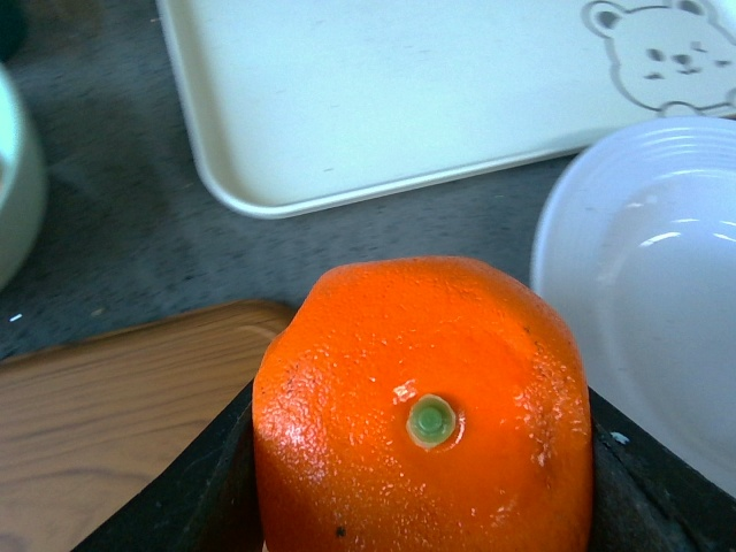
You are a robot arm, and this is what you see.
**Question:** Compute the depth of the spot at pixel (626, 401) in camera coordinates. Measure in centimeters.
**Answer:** 18.7 centimeters.

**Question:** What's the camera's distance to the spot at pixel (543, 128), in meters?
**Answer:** 0.257 meters.

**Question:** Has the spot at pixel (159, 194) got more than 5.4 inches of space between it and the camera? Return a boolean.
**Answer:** True

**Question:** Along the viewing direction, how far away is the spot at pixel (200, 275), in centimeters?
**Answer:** 20.1 centimeters.

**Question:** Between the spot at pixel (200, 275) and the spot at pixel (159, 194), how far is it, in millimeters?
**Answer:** 46 millimeters.

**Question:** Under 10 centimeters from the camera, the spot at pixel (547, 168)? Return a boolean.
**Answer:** False

